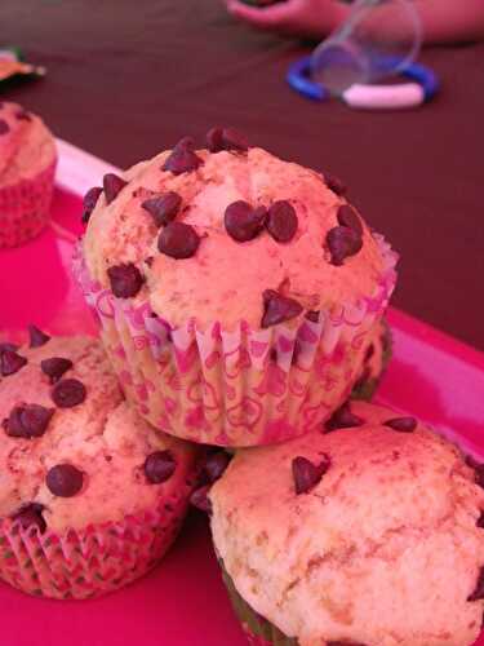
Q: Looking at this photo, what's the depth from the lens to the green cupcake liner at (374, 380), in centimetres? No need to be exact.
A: That's 31 cm.
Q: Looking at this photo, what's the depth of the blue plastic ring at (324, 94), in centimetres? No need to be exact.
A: That's 56 cm.
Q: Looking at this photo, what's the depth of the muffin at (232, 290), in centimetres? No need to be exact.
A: That's 24 cm.
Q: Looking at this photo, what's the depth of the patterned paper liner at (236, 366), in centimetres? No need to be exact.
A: That's 25 cm.
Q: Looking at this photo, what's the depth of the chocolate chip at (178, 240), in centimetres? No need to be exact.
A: That's 24 cm.
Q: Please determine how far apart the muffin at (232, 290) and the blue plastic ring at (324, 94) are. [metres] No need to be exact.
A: I get 0.34 m.
